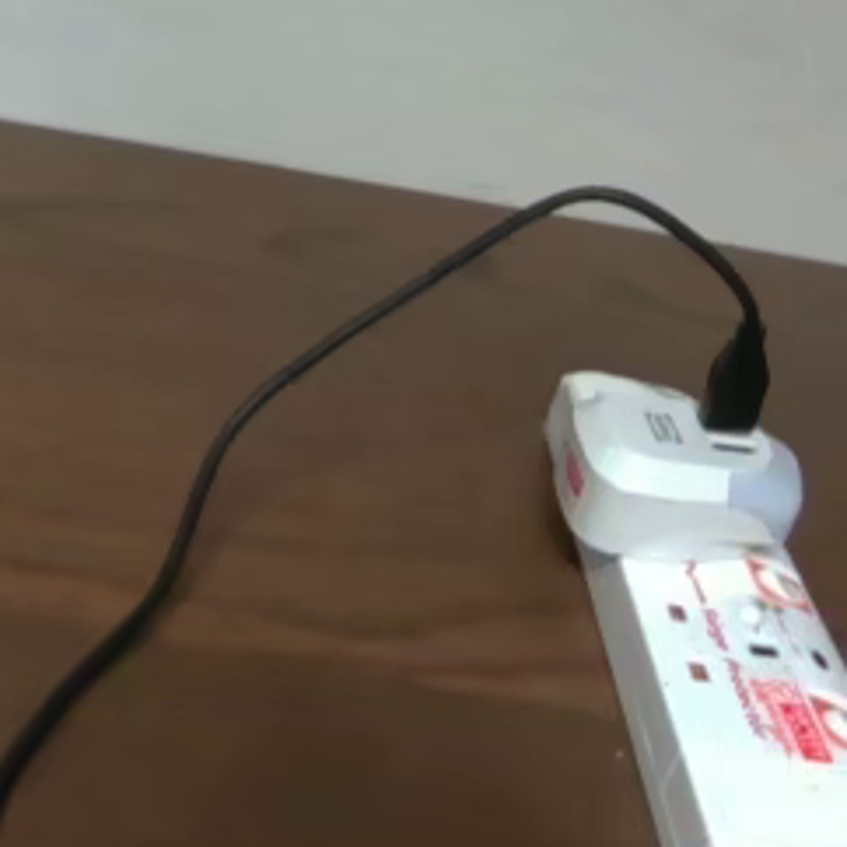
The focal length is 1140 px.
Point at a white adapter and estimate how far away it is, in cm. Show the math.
Position in the image: (680, 498)
Endpoints: (616, 689), (825, 629)
Apparent span = sqrt((825 - 616)^2 + (689 - 629)^2) = 217 px
Actual span ≈ 6.4 cm
Depth = focal length * actual span / apparent span = 1140 * 6.4 / 217 = 33.6 cm
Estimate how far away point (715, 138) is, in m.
0.602
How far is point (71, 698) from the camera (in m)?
0.295
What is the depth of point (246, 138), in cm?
61.4
